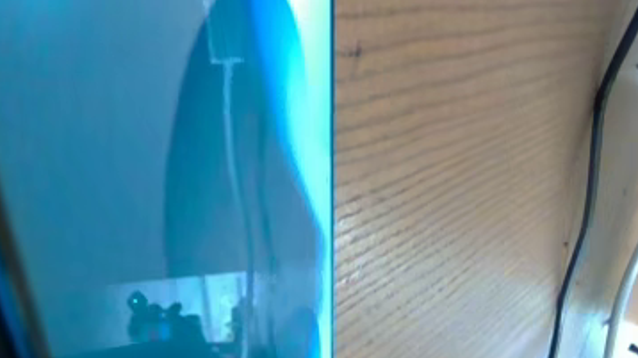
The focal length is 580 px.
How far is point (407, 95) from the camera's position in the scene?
13.1cm

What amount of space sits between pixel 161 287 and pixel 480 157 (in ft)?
0.407

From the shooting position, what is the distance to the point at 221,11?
0.076 m

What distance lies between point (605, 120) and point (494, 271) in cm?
12.1

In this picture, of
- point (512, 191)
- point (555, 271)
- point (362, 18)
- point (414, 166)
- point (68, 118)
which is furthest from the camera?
point (555, 271)

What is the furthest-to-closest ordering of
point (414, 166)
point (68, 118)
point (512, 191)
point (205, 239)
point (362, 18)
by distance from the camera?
point (512, 191), point (414, 166), point (362, 18), point (205, 239), point (68, 118)

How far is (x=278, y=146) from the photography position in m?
0.092

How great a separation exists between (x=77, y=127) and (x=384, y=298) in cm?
10.8

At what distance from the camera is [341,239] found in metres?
0.127

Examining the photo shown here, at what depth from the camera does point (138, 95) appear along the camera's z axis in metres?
0.068

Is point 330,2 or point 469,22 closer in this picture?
point 330,2

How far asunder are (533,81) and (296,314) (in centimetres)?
13.0

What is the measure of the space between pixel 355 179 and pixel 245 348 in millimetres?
46

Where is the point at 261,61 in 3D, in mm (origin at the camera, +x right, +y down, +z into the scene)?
(-9, -17, 84)

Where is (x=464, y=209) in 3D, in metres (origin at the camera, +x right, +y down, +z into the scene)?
(0.044, 0.009, 0.180)

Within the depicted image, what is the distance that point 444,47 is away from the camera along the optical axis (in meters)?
0.139

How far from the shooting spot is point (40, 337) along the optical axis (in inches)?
2.46

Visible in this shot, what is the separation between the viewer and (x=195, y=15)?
73 millimetres

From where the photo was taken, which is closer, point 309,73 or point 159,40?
point 159,40

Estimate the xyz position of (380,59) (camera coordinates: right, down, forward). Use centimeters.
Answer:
(1.2, -2.4, 11.9)

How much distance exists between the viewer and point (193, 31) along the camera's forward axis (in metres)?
0.073

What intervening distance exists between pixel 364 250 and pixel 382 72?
42mm
